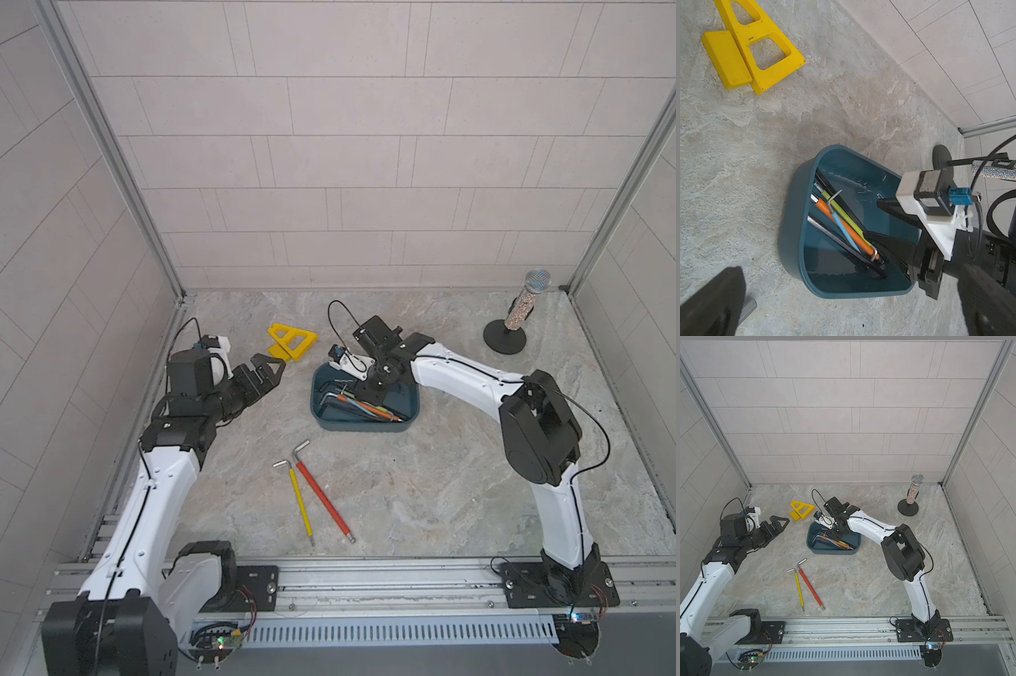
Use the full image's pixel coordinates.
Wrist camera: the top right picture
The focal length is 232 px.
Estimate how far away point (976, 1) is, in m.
0.46
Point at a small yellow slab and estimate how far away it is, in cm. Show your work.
Location: (725, 59)
Edges: (713, 64), (738, 52)
Size in pixels = sqrt((738 - 713)^2 + (64 - 52)^2) = 28 px
Real size ≈ 3.1 cm
Depth = focal length * real size / size in pixels = 232 * 3.1 / 28 = 25.7 cm
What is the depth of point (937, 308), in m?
0.51
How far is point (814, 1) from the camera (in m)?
0.41
